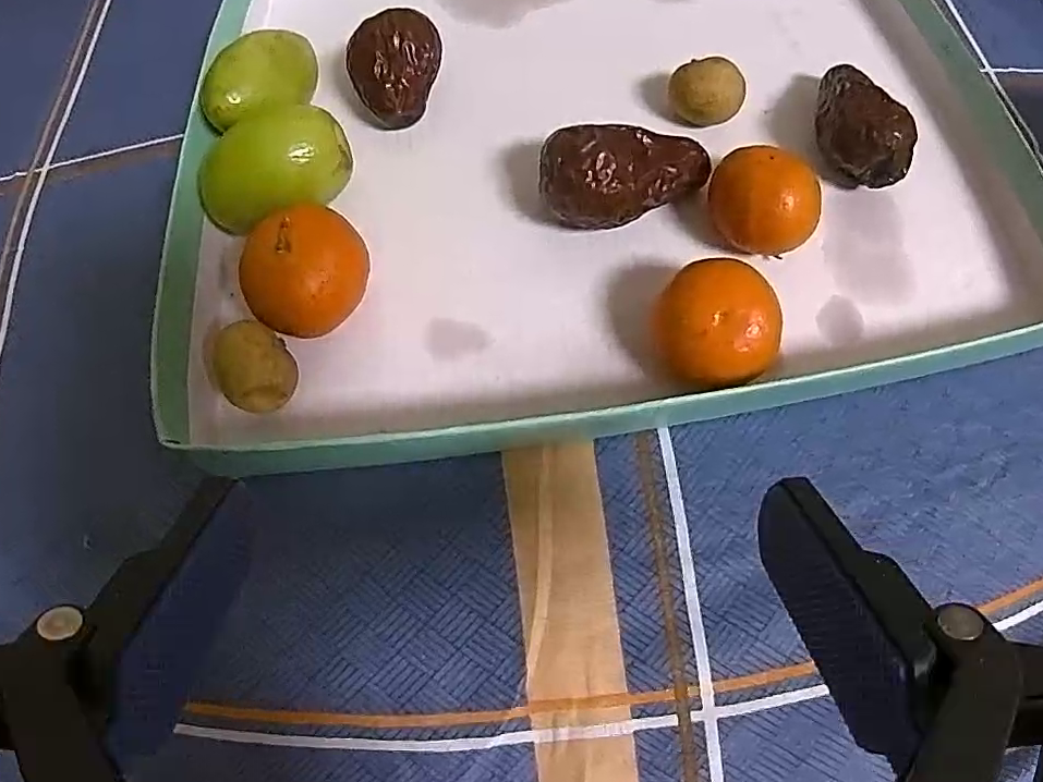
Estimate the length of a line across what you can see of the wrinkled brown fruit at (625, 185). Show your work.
Real size: about 3.0 cm
Opposite edges: (625, 124), (625, 224)
Size in the image = 224 - 124 = 100 px
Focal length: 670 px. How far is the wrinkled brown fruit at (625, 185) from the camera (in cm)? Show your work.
Distance = focal length * real size / size in the image = 670 * 3.0 / 100 = 20.1 cm
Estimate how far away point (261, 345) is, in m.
0.178
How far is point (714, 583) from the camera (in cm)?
16.1
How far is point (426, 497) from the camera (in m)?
0.178
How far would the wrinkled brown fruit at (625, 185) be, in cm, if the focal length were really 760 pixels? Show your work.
Distance = focal length * real size / size in the image = 760 * 3.0 / 100 = 22.8 cm
